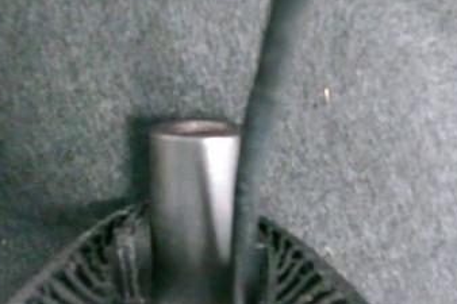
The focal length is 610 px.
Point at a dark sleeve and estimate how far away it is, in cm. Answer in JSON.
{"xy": [194, 173], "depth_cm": 12.0}
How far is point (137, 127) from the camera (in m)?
0.144
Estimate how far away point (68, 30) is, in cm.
14.2
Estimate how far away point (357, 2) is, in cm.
14.9
